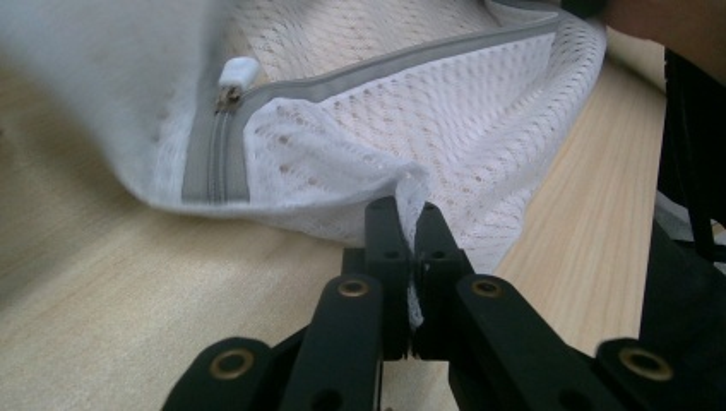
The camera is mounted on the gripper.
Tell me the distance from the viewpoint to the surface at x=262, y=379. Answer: 5.1 cm
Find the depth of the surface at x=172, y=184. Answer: 9.2 cm
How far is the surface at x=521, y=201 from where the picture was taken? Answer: 14.2 cm
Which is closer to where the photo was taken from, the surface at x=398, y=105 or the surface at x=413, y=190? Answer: the surface at x=413, y=190
